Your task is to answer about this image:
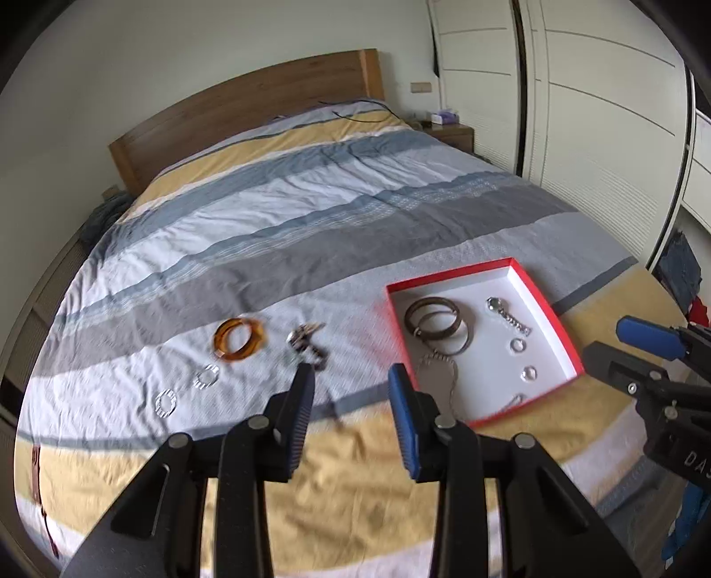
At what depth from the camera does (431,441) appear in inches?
2.82

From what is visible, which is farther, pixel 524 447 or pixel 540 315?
pixel 540 315

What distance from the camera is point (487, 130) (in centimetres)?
130.0

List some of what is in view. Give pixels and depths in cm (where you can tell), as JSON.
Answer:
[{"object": "translucent amber plastic bangle", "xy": [240, 339]}, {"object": "shallow red-rimmed white cardboard tray", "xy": [547, 313], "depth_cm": 29.0}, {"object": "striped quilted bed", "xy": [310, 213], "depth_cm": 60.4}]

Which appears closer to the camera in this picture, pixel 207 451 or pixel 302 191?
pixel 207 451

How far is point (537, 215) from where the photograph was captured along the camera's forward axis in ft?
1.530

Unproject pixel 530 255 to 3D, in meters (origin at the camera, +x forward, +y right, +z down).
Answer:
(0.392, 0.308, -0.075)

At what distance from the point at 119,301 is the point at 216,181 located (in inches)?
27.03

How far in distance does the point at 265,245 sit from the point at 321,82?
1427 mm

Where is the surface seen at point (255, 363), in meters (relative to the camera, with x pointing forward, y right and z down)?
(0.349, -0.131, 0.088)

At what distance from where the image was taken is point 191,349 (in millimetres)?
378

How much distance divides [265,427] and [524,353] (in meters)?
0.330

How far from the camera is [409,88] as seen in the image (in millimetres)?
1477

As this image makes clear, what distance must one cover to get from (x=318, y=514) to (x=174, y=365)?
0.310 meters

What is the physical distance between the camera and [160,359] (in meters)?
0.371

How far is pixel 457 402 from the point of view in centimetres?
27.4

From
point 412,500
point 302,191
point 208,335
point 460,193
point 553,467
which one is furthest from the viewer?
point 302,191

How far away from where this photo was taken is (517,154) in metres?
1.174
